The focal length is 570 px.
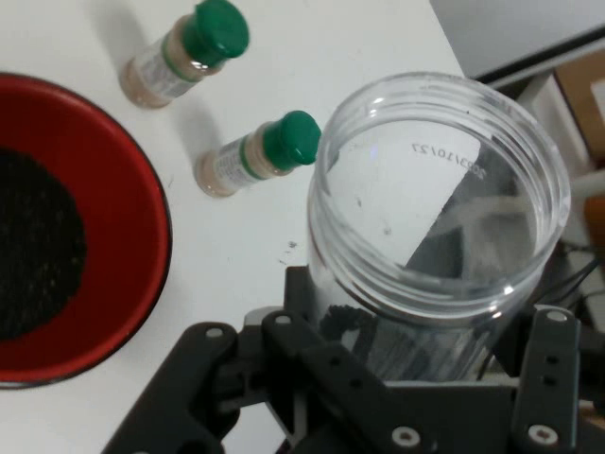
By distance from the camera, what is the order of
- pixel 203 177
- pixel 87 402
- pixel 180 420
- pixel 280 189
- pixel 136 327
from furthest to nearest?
1. pixel 280 189
2. pixel 203 177
3. pixel 87 402
4. pixel 136 327
5. pixel 180 420

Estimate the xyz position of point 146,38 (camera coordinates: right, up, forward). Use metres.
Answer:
(-0.113, 0.137, 0.418)

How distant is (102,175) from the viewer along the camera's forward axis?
336mm

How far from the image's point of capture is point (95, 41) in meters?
0.390

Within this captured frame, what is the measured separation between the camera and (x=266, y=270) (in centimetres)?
45.5

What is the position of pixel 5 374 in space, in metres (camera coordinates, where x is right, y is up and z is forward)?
(-0.133, -0.066, 0.258)

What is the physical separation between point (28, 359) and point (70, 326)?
37 mm

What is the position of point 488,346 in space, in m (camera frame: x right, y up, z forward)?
(0.051, -0.033, 0.160)

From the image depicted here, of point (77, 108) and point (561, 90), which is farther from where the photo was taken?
point (561, 90)

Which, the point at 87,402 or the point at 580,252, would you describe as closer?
the point at 87,402

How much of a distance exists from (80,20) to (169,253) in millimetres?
177

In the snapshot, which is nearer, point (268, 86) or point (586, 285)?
point (268, 86)

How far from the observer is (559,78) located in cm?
115.6

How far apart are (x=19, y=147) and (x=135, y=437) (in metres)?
0.272

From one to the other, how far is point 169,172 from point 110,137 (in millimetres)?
89

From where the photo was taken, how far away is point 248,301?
43.7cm

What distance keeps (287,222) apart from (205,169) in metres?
0.094

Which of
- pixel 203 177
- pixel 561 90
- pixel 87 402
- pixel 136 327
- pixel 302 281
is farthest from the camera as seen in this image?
pixel 561 90

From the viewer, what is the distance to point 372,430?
0.093m

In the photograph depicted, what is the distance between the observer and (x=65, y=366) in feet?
0.910

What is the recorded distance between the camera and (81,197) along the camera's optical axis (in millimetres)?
345

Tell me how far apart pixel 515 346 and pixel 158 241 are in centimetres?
22.5

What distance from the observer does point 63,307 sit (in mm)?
329
